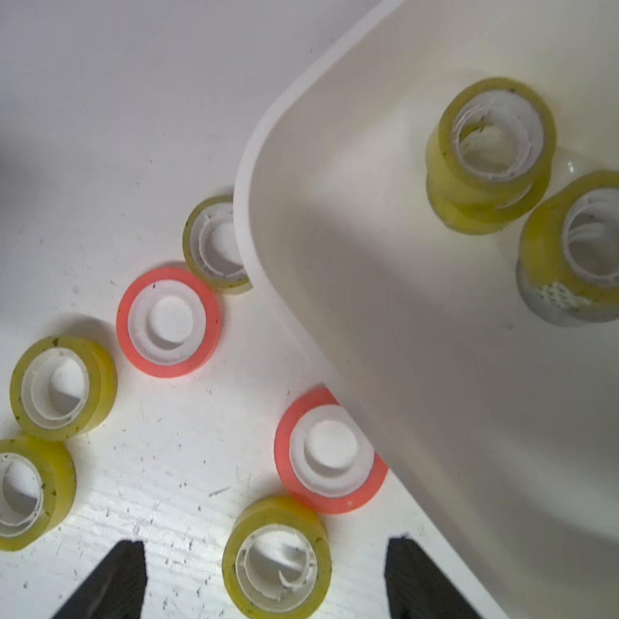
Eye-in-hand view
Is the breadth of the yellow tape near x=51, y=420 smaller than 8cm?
yes
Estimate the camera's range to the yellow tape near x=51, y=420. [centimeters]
~19.1cm
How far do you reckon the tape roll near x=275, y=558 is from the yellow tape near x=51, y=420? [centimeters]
~12.5cm
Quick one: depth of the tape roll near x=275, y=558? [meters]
~0.194m
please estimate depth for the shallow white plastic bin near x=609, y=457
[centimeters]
~18.2cm
